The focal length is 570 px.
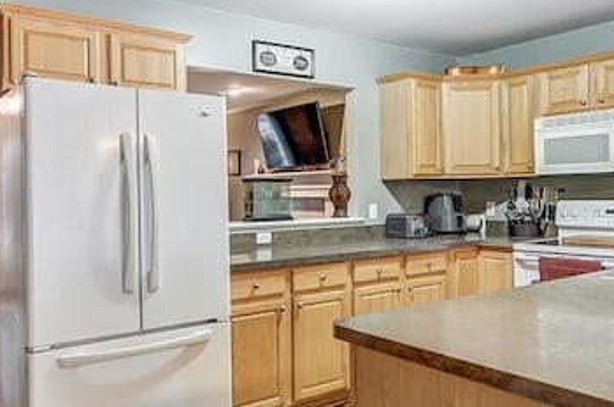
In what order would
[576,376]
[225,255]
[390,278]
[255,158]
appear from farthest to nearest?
[255,158] > [390,278] > [225,255] > [576,376]

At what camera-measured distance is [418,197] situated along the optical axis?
15.2ft

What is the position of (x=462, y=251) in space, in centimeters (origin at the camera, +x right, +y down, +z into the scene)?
(105, 33, 392)

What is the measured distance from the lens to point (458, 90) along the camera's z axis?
4.28m

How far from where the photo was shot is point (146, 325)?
2360 mm

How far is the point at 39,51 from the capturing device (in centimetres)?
255

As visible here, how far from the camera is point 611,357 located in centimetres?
120

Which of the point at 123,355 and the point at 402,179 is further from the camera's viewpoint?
the point at 402,179

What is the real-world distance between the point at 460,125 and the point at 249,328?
7.59 ft

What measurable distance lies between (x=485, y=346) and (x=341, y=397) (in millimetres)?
2257

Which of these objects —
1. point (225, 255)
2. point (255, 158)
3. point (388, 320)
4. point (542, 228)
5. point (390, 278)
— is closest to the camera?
point (388, 320)

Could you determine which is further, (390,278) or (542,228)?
(542,228)

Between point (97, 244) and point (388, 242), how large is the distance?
6.98ft

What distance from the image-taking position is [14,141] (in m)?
2.21

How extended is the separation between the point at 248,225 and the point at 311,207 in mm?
1450

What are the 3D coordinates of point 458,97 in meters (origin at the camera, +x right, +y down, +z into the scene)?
(1.12, -0.79, 4.28)

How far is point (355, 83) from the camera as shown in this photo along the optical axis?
4.18 meters

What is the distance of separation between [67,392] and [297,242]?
1.93 m

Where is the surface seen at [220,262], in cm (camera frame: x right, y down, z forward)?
(-40, 27, 259)

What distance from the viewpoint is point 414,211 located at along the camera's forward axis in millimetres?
4589

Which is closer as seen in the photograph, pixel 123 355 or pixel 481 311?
pixel 481 311

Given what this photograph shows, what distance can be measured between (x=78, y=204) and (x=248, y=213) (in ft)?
6.08

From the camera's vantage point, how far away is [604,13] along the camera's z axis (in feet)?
12.2
